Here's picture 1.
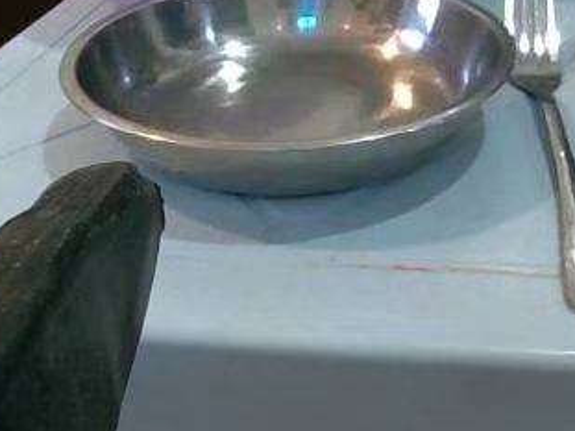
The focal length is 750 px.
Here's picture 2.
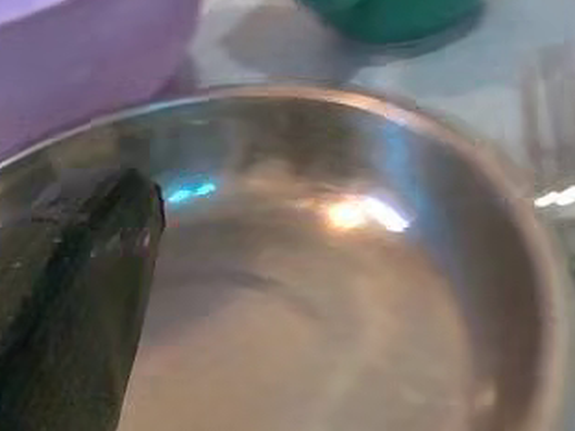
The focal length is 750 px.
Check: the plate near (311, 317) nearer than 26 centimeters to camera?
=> Yep.
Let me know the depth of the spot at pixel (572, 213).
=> The spot at pixel (572, 213) sits about 17.6 centimeters away.
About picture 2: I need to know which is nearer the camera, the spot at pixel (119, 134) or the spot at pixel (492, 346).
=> The spot at pixel (492, 346) is nearer the lens.
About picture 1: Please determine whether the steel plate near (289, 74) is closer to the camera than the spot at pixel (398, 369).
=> Nope.
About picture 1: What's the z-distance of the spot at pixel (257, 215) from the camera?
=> It's about 23.4 centimeters away.
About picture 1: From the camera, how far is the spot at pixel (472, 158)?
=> I'd say 25.2 centimeters.
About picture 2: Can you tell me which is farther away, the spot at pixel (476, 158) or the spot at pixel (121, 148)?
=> Looks like the spot at pixel (121, 148).
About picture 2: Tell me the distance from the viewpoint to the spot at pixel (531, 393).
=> Maybe 12.6 centimeters.
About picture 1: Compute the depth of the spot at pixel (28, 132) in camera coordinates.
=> 29.0 centimeters, roughly.
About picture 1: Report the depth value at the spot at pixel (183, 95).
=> Somewhere near 29.2 centimeters.
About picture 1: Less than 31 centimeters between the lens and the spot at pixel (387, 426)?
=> Yep.
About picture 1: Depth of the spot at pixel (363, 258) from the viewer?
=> Estimated at 21.3 centimeters.
